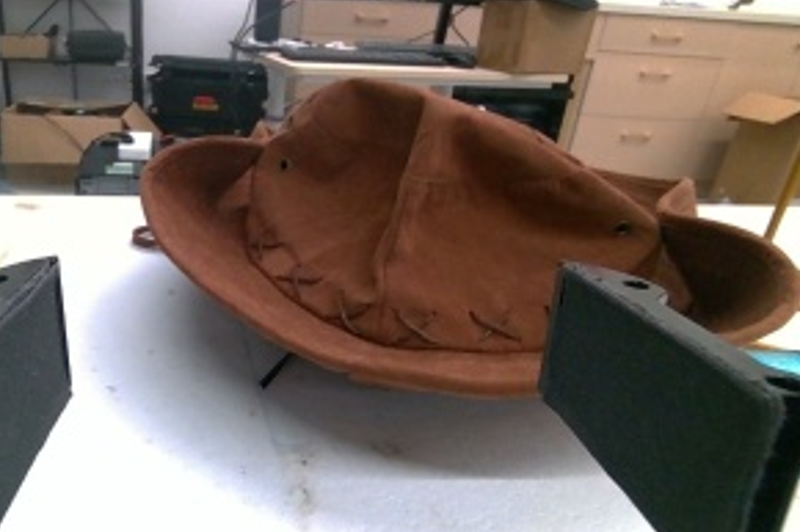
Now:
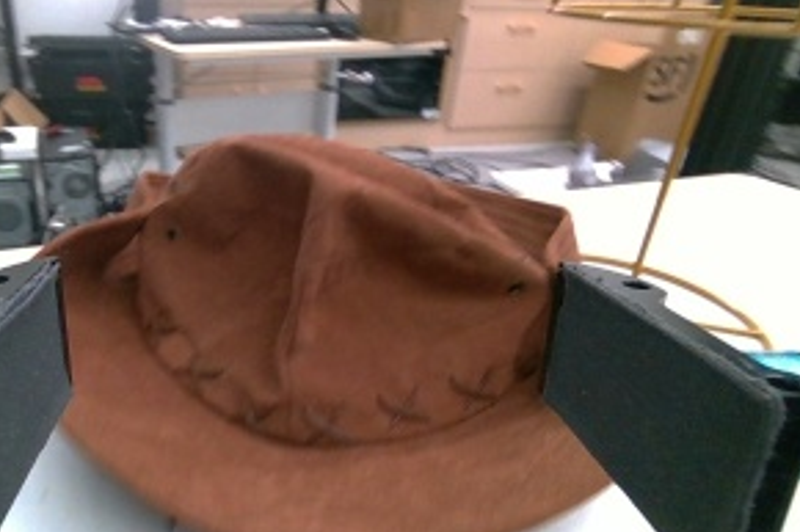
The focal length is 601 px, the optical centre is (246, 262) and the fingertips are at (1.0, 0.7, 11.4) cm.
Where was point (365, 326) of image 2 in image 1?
[463, 248]
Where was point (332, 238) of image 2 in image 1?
[438, 158]
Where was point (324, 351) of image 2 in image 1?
[421, 263]
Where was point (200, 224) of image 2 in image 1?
[311, 156]
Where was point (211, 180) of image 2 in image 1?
[325, 112]
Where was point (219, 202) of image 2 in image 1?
[332, 133]
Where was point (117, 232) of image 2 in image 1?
[233, 155]
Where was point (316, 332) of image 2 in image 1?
[414, 245]
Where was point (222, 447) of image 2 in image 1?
[315, 332]
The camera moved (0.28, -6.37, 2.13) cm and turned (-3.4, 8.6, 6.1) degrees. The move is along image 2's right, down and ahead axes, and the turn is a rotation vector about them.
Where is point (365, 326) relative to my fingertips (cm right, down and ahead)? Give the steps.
Match in image 1: (463, 248)
Lens distortion: small
With the camera's turn undone = (463, 248) rotated by (3.4, -8.6, -6.1) degrees = (362, 196)
Disparity in y = 196 - 326 = -130 px
Pixels from centre = 196 - 262 = -66 px
Depth = (focal length × move down - pixels from centre × move ahead) / disparity = (601 × (-6.37) - (-66) × 2.13) / (-130) = (-3828.37 - (-140.58)) / (-130) = -3687.79 / (-130) = 28.4 cm
Right of the camera = (x - centre x) × depth / focal length = (365 - 246) × 28.4 / 601 = 5.6 cm
Down from the camera = (y - centre y) × depth / focal length = (326 - 262) × 28.4 / 601 = 3.0 cm
From the fingertips = (right, down, depth) - fingertips = (5.6, 3.0, 28.4) - (1.0, 0.7, 11.4) = (4.6, 2.3, 17.0) cm
Between the fingers? no
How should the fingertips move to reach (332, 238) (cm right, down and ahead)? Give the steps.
Match in image 1: (438, 158)
Lens distortion: small
With the camera's turn undone = (438, 158) rotated by (3.4, -8.6, -6.1) degrees = (331, 110)
Disparity in y = 110 - 238 = -128 px
Pixels from centre = 110 - 262 = -152 px
Depth = (focal length × move down - pixels from centre × move ahead) / disparity = (601 × (-6.37) - (-152) × 2.13) / (-128) = (-3828.37 - (-323.76)) / (-128) = -3504.61 / (-128) = 27.4 cm
Right of the camera = (x - centre x) × depth / focal length = (332 - 246) × 27.4 / 601 = 3.9 cm
Down from the camera = (y - centre y) × depth / focal length = (238 - 262) × 27.4 / 601 = -1.1 cm
From the fingertips = (right, down, depth) - fingertips = (3.9, -1.1, 27.4) - (1.0, 0.7, 11.4) = (2.9, -1.8, 16.0) cm
Between the fingers? no
